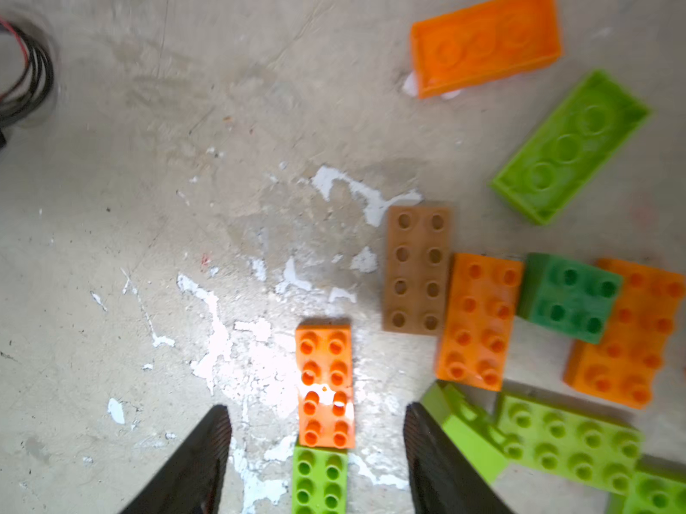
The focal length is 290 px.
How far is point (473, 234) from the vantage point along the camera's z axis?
0.540 feet

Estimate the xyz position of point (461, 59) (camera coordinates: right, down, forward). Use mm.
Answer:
(57, -90, 147)

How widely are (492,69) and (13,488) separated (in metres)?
0.40

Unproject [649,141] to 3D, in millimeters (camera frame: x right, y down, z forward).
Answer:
(149, -53, 157)

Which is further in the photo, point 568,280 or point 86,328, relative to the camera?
point 86,328

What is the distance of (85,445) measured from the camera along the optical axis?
0.18 m

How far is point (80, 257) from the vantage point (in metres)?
0.18

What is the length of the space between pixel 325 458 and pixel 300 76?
0.671ft

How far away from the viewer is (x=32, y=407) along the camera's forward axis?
0.19 metres

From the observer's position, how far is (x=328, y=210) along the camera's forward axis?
16.8cm

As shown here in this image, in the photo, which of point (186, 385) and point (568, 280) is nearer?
point (568, 280)

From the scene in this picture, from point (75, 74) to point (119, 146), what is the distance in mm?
54

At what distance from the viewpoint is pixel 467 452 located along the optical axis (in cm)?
14.0

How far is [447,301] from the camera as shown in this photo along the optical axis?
0.16 metres

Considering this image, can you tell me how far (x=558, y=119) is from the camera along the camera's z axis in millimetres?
149

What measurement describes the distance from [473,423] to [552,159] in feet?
0.40
